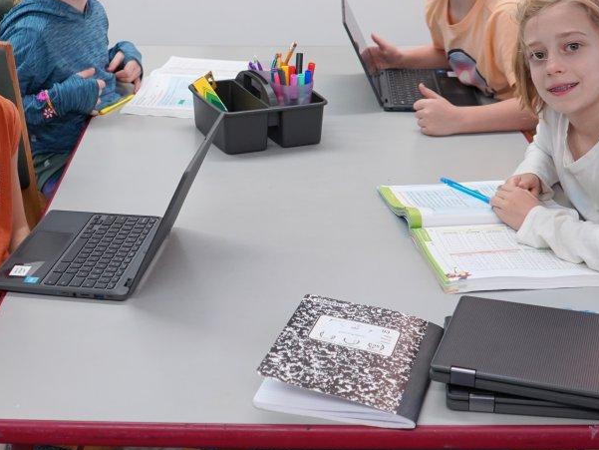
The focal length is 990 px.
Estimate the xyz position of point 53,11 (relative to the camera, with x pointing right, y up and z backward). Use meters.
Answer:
(-0.53, 0.46, -2.14)

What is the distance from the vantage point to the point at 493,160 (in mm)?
1852

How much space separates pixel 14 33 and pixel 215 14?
6.45 ft

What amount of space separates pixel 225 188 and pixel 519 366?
29.9 inches

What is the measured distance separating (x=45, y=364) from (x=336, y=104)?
1.18m

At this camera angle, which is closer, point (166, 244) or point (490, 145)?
point (166, 244)

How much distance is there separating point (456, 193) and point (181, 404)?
744 mm

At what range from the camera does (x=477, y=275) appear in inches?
53.0

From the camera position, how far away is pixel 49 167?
6.99 feet

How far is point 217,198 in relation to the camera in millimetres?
1652

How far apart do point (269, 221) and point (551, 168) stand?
0.50 metres

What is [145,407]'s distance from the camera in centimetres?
107

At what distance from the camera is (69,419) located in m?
1.05

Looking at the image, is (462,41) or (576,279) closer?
(576,279)

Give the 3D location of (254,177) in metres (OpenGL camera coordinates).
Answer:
(-0.08, 0.08, -1.75)

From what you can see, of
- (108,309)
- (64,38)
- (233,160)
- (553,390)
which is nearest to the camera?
(553,390)

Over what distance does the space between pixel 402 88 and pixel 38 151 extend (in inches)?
31.9

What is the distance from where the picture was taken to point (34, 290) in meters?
1.32

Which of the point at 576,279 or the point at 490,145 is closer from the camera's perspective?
the point at 576,279

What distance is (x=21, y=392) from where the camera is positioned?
110cm

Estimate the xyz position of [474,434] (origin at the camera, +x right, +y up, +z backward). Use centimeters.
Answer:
(18, -22, -104)

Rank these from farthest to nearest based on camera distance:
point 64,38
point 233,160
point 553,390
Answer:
1. point 64,38
2. point 233,160
3. point 553,390

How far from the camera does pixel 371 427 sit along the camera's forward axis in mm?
1046
